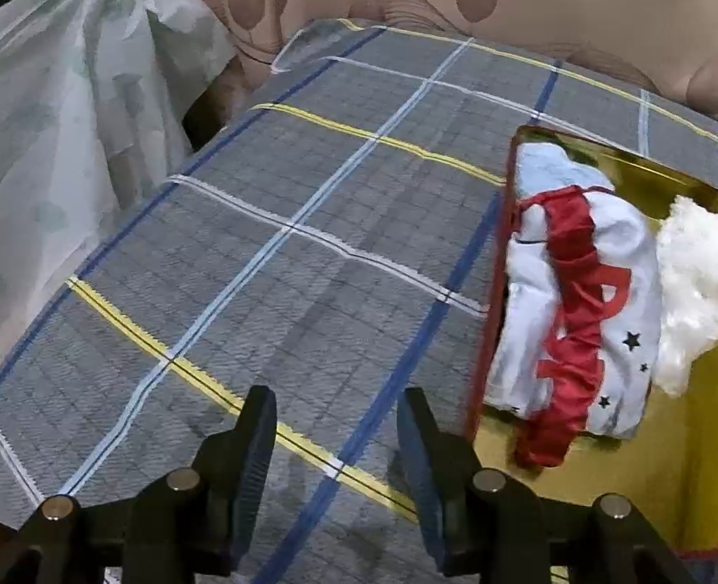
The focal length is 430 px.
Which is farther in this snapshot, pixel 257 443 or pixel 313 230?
pixel 313 230

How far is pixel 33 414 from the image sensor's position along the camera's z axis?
0.186 meters

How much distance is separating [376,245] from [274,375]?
0.322 feet

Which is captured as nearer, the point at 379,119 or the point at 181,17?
the point at 379,119

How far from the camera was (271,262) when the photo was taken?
0.808ft

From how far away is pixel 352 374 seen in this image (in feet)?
0.674

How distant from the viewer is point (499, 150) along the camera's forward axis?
0.305 metres

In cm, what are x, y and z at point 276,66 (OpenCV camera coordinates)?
(-9.3, -26.2, 44.4)

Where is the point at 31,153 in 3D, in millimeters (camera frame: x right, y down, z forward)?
(-487, -207, 480)

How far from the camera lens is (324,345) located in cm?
21.5

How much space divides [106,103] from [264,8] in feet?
1.027

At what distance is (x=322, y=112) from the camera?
339 millimetres

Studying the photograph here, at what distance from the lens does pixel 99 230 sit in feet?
1.891

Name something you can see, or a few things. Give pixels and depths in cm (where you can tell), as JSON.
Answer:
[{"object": "light blue plush", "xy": [553, 167], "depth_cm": 22.8}, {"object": "gold tin tray", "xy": [714, 472]}]

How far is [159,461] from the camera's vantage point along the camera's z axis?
17.7 centimetres

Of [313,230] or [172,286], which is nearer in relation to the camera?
[172,286]

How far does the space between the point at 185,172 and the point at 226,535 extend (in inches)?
11.39

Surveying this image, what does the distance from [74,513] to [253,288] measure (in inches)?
7.10
